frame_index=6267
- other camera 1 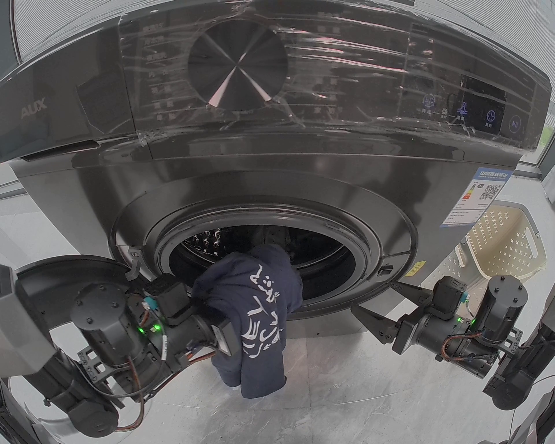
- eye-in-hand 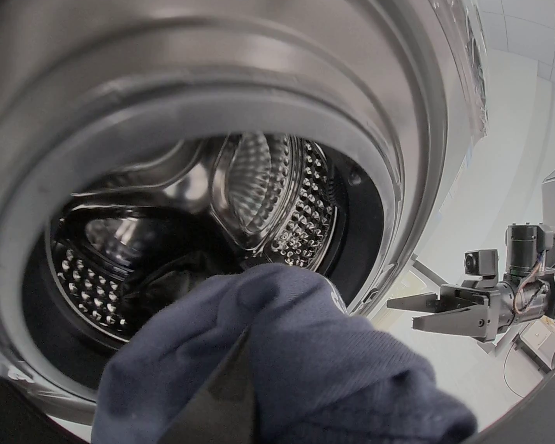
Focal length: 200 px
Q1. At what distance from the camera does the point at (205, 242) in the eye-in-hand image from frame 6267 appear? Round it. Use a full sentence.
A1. The estimated depth of the point at (205, 242) in the eye-in-hand image from frame 6267 from the camera is 39 cm.

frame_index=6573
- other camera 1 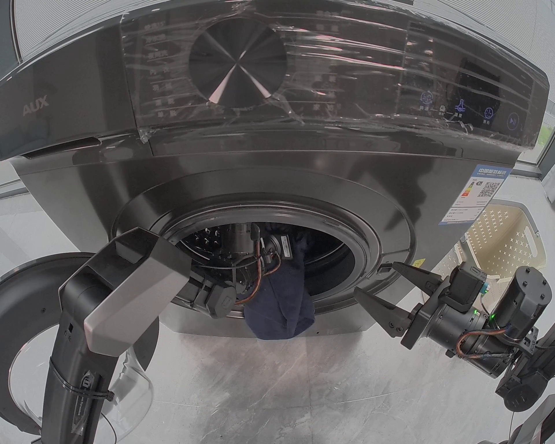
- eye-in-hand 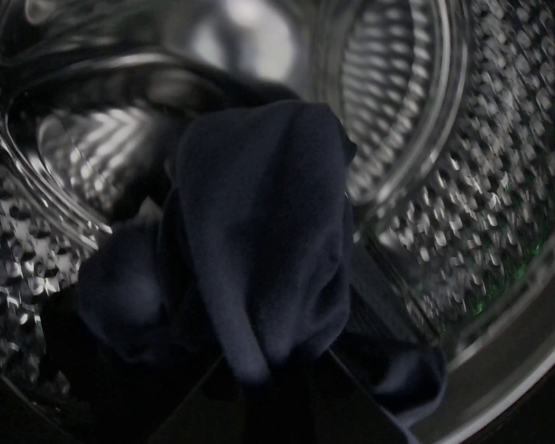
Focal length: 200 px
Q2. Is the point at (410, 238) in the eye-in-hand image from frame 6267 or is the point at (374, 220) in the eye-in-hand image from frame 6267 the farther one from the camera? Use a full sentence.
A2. Comparing the point at (410, 238) in the eye-in-hand image from frame 6267 with the point at (374, 220) in the eye-in-hand image from frame 6267, the object at greater depth is the point at (410, 238) in the eye-in-hand image from frame 6267.

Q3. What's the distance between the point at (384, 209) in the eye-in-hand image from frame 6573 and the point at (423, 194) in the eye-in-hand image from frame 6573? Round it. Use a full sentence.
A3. The vector from the point at (384, 209) in the eye-in-hand image from frame 6573 to the point at (423, 194) in the eye-in-hand image from frame 6573 has a length of 6 cm.

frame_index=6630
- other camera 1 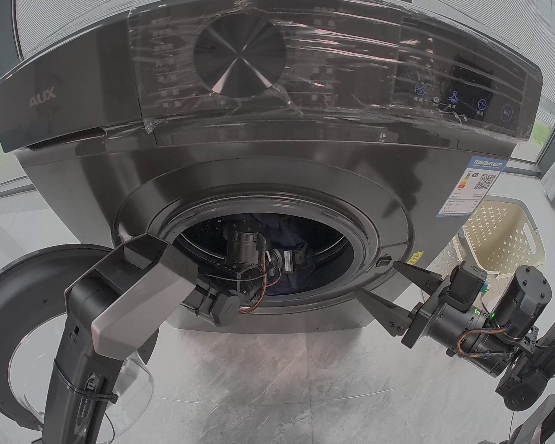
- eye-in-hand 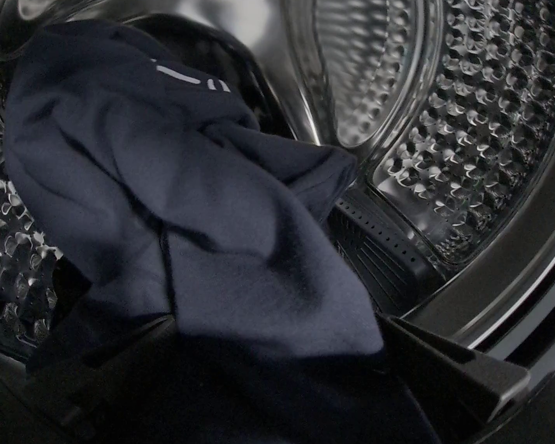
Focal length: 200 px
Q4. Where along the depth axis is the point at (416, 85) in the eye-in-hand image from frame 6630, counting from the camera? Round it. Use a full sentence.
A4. The camera depth at the point at (416, 85) in the eye-in-hand image from frame 6630 is 21 cm.

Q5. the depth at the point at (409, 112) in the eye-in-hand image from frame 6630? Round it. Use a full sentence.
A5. The point at (409, 112) in the eye-in-hand image from frame 6630 appears at a camera distance of 23 cm.

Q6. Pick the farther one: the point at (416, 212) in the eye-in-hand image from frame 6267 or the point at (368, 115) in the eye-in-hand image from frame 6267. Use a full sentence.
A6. Comparing the point at (368, 115) in the eye-in-hand image from frame 6267 and the point at (416, 212) in the eye-in-hand image from frame 6267, the more distant object is the point at (416, 212) in the eye-in-hand image from frame 6267.

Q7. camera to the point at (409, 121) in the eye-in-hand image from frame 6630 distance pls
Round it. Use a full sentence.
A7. The camera sees the point at (409, 121) in the eye-in-hand image from frame 6630 at a depth of 23 cm.

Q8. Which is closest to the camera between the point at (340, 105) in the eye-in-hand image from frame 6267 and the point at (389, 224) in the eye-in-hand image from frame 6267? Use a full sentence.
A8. The nearer to the camera, of the point at (340, 105) in the eye-in-hand image from frame 6267 and the point at (389, 224) in the eye-in-hand image from frame 6267, is the point at (340, 105) in the eye-in-hand image from frame 6267.

